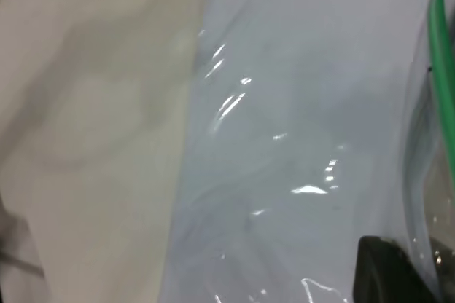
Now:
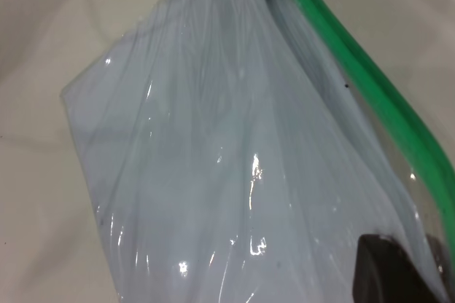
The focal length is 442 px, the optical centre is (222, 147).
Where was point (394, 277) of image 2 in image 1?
on the gripper
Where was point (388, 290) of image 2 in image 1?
on the gripper
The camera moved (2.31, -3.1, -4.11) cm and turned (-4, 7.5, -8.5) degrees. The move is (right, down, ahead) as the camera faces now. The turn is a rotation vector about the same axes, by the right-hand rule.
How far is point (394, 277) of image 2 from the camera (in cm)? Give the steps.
Same point in image 1: it moves with the camera, so can't triangulate
Estimated depth ≈ 10.1 cm
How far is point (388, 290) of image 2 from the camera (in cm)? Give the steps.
Same point in image 1: it moves with the camera, so can't triangulate
Estimated depth ≈ 9.5 cm
